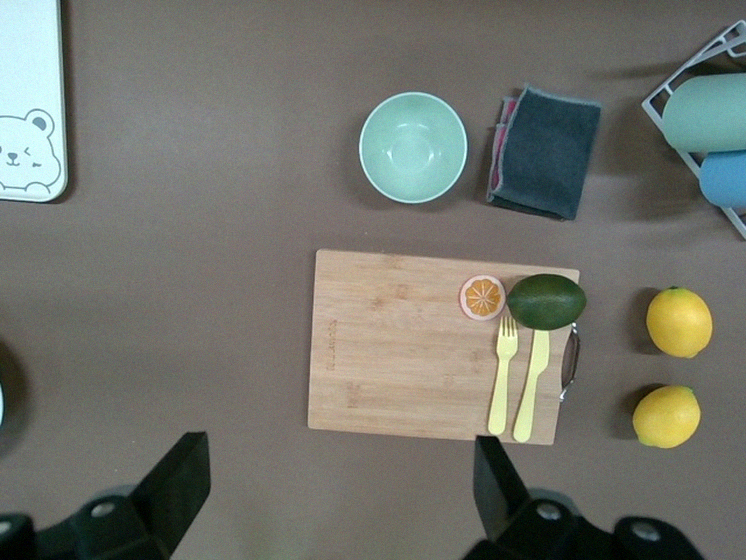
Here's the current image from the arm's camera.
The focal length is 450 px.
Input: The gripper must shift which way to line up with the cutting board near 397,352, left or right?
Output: right
